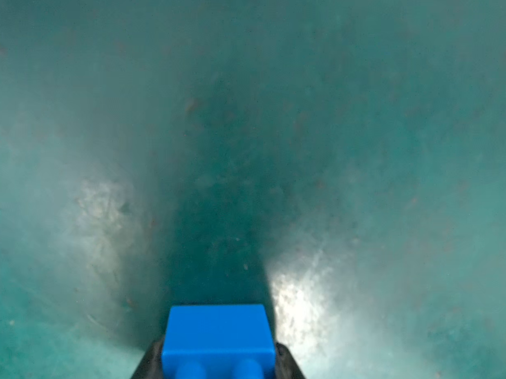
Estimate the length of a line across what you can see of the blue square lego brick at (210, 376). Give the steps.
True size ≈ 3.1 cm
Edges: (163, 377), (273, 375)
Size in pixels = √((273 − 163)² + (377 − 375)²) = 110 px
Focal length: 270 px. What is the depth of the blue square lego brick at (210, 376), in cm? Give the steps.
Depth = focal length × true size ÷ size in pixels = 270 × 3.1 ÷ 110 = 7.6 cm
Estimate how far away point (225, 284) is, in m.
0.090
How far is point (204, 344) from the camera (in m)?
0.077
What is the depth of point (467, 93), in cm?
7.3
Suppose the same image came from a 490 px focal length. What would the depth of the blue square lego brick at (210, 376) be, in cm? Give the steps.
Depth = focal length × true size ÷ size in pixels = 490 × 3.1 ÷ 110 = 13.8 cm
